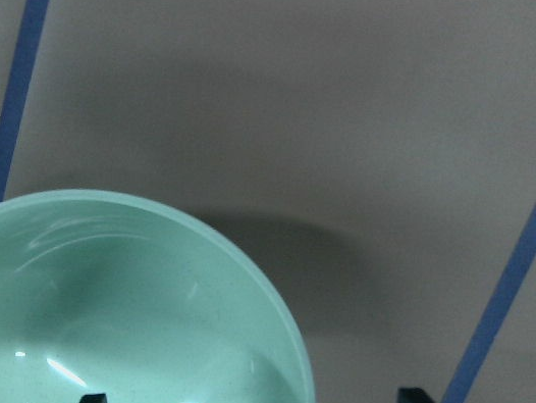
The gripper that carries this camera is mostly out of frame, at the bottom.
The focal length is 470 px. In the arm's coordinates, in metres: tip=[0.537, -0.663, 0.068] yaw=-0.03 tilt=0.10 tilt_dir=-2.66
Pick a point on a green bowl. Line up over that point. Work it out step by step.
Green bowl: at (89, 343)
Where the gripper would land: (251, 353)
Gap right in the picture ~ -0.073 m
Gap up in the picture ~ 0.000 m
Picture right, in the arm's axes = (cos(yaw), sin(yaw)) = (cos(-0.03), sin(-0.03)) = (1.000, -0.030)
Picture up, in the arm's axes = (-sin(yaw), cos(yaw)) = (0.030, 1.000)
Move = gap right * picture right + gap up * picture up = -0.073 * (1.000, -0.030) + 0.000 * (0.030, 1.000) = (-0.073, 0.002) m
Goal = tip + move = (0.537, -0.663) + (-0.073, 0.002) = (0.464, -0.661) m
Length of the move = sqrt((-0.073)**2 + 0.002**2) = 0.073 m
Lined up before the move (within 0.02 m)? 0.073 >= 0.02, so no
